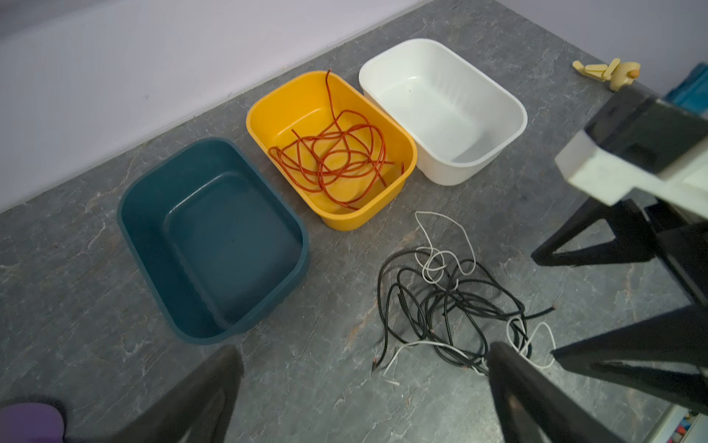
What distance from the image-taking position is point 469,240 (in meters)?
0.345

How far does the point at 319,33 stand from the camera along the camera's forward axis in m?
0.537

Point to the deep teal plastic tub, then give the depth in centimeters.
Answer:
(214, 237), 35.9 centimeters

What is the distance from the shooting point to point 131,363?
0.299 m

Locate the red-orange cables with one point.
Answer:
(336,174)

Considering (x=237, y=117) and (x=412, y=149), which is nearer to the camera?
(x=412, y=149)

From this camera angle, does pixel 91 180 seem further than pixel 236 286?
Yes

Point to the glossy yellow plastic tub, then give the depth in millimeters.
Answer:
[360,216], 315 millimeters

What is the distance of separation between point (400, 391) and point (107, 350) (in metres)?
0.359

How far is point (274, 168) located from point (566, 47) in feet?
2.047

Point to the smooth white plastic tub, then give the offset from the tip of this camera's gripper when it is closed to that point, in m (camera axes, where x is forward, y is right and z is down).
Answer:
(444,111), offset (0.350, 0.153, -0.228)

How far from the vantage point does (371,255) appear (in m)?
0.341

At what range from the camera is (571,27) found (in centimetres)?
52.9

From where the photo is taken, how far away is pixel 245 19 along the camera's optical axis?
44.4cm

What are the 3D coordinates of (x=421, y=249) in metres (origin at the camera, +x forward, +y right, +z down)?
(0.343, 0.086, 0.040)

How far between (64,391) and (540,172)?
0.681m

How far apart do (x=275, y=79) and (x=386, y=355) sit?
0.503m

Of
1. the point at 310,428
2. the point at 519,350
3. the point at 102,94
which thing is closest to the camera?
the point at 310,428

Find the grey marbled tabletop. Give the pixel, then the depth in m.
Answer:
(306,383), 0.283 m

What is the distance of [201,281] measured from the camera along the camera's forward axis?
0.331 metres

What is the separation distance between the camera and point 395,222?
36.0 centimetres

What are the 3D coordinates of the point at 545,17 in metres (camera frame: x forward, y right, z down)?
(0.555, 0.417, -0.417)
